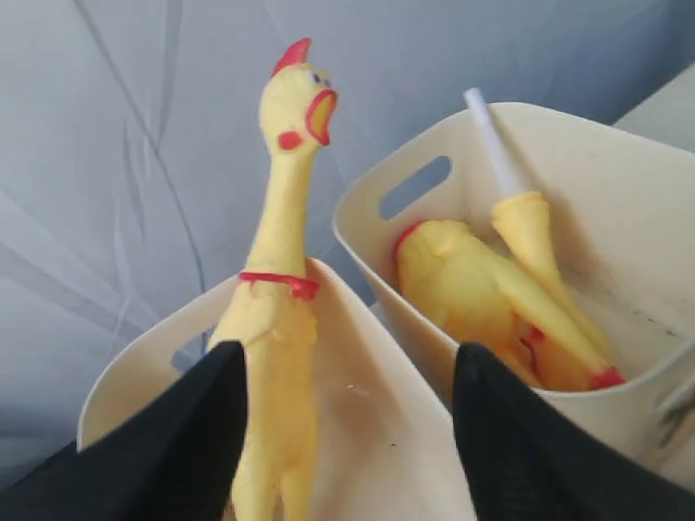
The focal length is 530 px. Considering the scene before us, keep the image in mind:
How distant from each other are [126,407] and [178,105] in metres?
0.253

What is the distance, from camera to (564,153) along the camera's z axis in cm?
39.6

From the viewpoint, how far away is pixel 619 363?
384 millimetres

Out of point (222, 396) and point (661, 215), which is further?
point (661, 215)

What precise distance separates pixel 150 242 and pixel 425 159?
0.275m

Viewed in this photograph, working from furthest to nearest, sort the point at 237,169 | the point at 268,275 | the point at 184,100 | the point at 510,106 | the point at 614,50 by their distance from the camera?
1. the point at 614,50
2. the point at 237,169
3. the point at 184,100
4. the point at 510,106
5. the point at 268,275

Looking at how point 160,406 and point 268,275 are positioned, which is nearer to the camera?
point 160,406

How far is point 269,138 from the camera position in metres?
0.342

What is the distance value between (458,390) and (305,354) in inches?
9.56

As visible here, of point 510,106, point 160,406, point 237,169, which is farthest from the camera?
point 237,169

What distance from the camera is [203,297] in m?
0.366

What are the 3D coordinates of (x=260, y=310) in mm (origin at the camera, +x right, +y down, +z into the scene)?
(-52, 45, 324)

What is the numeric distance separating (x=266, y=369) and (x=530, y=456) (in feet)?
0.831

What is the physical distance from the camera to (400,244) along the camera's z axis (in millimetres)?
440

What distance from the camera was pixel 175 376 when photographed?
36.8 centimetres

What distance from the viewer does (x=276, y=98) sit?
13.32 inches

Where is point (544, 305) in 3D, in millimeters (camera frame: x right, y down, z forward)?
(125, 44, 340)

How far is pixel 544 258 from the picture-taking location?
14.91 inches

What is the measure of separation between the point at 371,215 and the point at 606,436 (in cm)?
22.4

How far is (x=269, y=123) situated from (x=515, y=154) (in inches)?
8.10

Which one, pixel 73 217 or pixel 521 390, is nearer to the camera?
pixel 521 390

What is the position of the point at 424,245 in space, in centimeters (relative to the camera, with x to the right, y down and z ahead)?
(6.0, 0.8, 41.4)

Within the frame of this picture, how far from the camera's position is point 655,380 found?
234 millimetres
